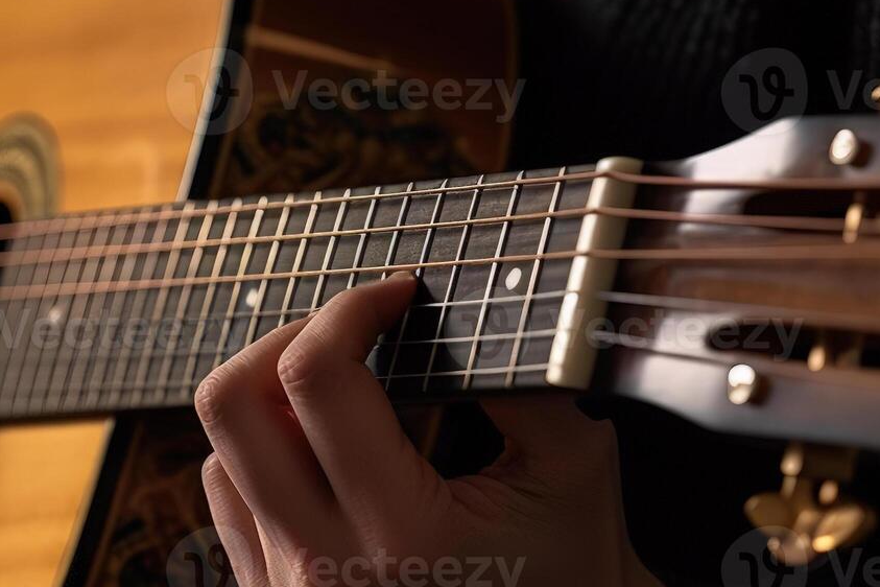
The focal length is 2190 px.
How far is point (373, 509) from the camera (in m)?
0.43
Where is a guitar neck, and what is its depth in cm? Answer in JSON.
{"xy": [271, 277], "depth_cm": 48.2}
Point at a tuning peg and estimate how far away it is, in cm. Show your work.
Pixel: (808, 509)
Edges: (778, 560), (846, 453)
Apparent size = √((846 - 778)² + (560 - 453)²) = 127 px
True size ≈ 2.1 cm
Depth = focal length · true size / apparent size = 2190 · 2.1 / 127 = 36.2 cm
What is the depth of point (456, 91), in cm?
56.3
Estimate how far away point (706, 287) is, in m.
0.40
